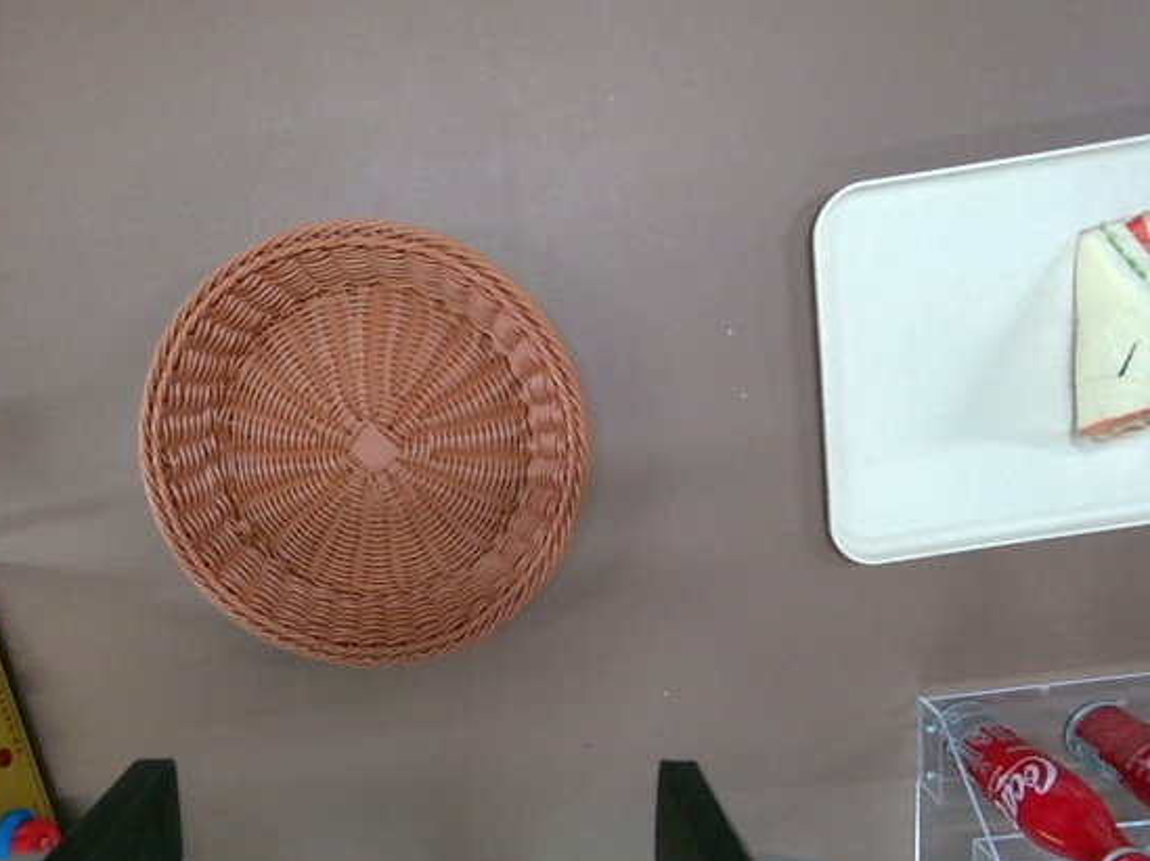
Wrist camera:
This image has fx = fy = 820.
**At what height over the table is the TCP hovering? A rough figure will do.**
43 cm

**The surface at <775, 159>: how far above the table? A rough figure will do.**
0 cm

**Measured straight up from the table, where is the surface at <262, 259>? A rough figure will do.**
5 cm

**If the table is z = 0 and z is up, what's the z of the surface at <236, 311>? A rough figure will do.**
4 cm

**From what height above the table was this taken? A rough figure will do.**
58 cm

